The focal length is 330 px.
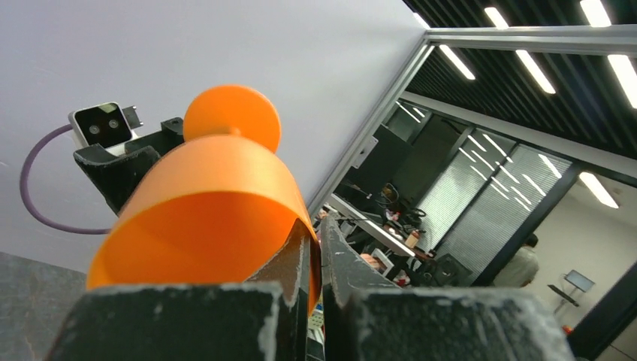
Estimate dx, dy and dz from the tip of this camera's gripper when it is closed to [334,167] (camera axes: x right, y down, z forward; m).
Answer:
(0.032, -0.058, 0.742)

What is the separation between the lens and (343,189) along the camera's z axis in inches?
44.13

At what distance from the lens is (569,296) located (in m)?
3.34

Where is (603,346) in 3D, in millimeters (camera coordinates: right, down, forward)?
(2159, 1269, 2481)

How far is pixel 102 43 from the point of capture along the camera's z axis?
617 mm

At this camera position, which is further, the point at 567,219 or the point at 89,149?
the point at 567,219

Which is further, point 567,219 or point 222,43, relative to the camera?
point 567,219

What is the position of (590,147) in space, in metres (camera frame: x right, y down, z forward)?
(2.693, -0.350, 3.243)

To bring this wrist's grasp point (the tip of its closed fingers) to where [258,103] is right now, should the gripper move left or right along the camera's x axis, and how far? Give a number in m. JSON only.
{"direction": "left", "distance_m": 0.047}

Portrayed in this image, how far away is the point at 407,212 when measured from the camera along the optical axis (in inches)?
170.36

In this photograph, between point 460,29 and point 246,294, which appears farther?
point 460,29

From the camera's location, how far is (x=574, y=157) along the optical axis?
3.32m

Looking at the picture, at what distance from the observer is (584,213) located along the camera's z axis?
345.7 cm

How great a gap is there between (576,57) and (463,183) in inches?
85.22

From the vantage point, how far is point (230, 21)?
674 mm

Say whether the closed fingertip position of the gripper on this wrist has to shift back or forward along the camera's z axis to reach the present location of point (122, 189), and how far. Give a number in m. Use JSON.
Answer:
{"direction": "forward", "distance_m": 0.104}

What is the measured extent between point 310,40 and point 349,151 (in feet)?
0.96

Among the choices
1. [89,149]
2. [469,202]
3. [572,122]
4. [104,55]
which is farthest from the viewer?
[469,202]

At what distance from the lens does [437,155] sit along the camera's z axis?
4704 mm

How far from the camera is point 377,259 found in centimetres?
406.9

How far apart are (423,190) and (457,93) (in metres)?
1.40

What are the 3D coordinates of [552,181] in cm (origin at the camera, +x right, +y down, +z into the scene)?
(252.8, 0.0, 355.0)

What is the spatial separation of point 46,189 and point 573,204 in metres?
4.41

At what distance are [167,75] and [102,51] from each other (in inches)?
4.63

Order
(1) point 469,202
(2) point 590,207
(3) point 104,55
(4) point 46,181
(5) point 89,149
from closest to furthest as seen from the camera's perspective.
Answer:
(5) point 89,149, (3) point 104,55, (4) point 46,181, (2) point 590,207, (1) point 469,202

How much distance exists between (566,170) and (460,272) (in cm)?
159.1

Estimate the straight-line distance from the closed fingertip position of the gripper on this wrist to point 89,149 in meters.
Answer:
0.25
